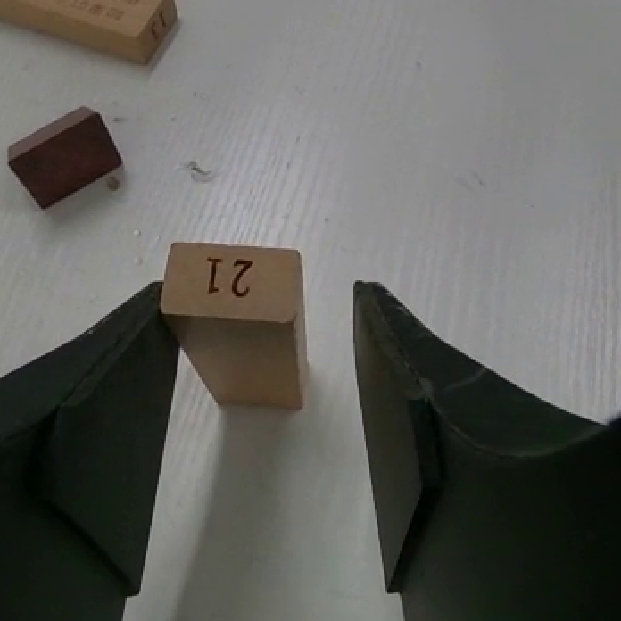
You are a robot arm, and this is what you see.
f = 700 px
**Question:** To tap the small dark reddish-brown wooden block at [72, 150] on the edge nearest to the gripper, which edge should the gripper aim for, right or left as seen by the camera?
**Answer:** right

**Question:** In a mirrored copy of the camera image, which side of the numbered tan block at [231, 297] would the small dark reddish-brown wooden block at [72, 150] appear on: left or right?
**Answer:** right

